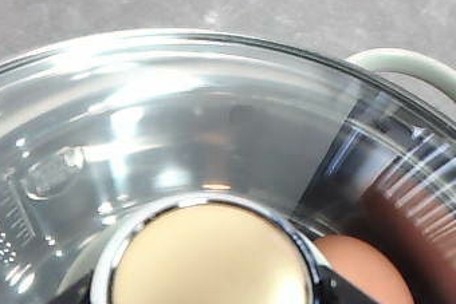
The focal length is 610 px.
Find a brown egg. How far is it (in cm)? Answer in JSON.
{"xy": [369, 275], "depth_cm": 25.6}
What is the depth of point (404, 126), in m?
0.234
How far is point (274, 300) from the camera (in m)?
0.106
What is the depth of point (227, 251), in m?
0.111
